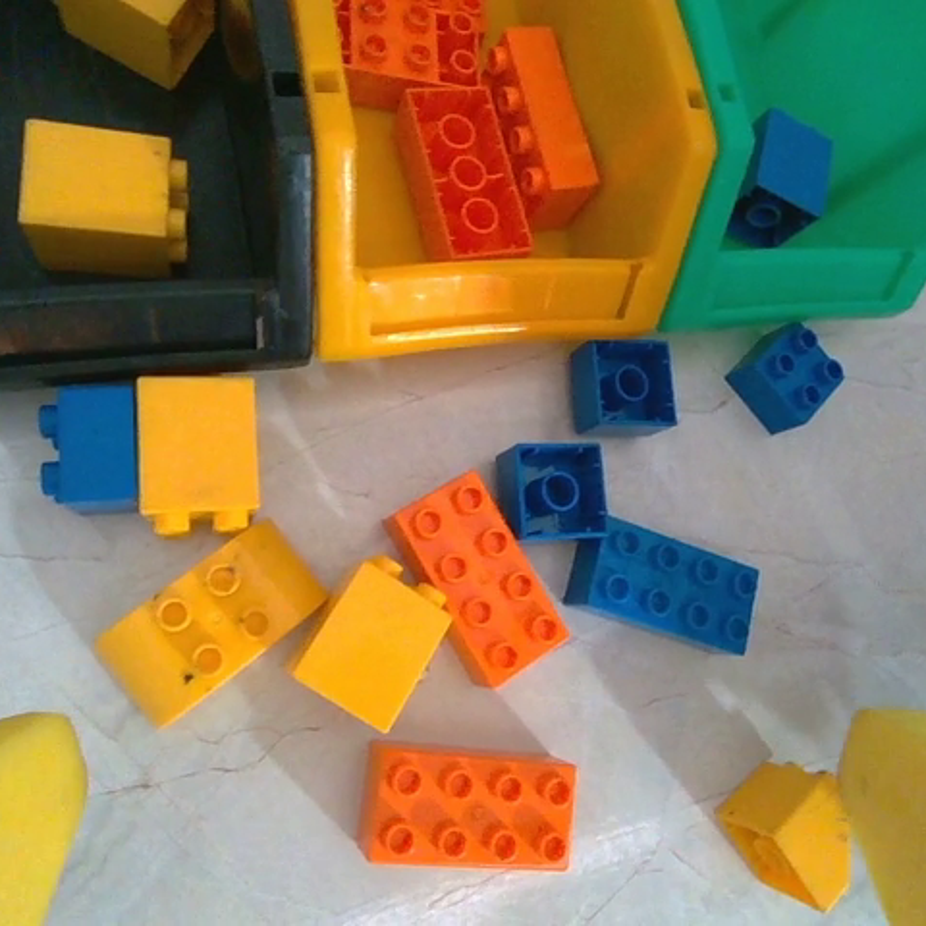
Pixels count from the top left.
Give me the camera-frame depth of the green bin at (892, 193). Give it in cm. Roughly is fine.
Around 29 cm.
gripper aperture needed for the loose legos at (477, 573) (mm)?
About 30 mm, judging by the image.
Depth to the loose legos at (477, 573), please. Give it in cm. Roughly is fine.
24 cm.
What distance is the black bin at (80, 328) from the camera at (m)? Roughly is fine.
The depth is 0.20 m.
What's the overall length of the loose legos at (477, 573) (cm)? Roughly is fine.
6 cm or so.
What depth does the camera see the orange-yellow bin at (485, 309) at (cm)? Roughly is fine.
It's about 24 cm away.
